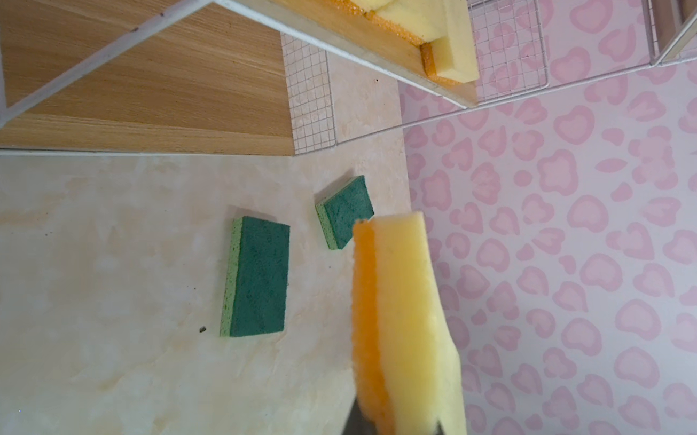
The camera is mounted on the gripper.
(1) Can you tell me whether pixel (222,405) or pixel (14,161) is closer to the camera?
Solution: Pixel (14,161).
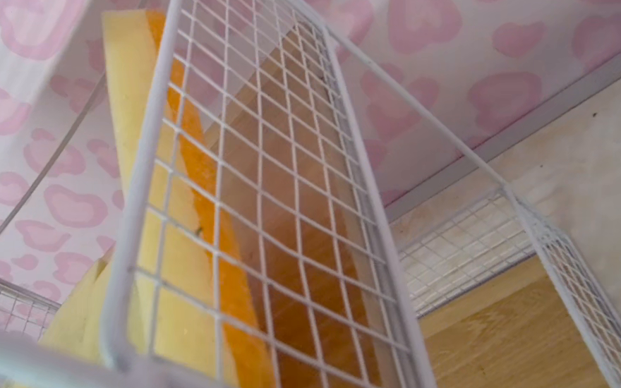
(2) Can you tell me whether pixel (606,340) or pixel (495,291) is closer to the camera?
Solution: Pixel (606,340).
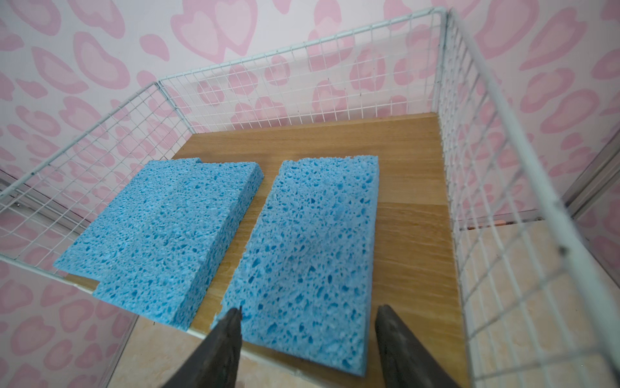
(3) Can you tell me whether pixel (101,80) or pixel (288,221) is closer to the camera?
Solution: Pixel (288,221).
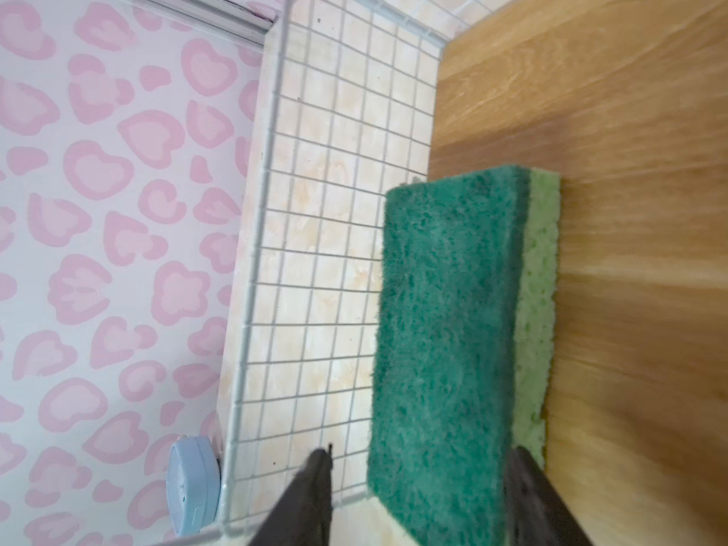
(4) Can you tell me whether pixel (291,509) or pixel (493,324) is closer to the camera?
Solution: Pixel (291,509).
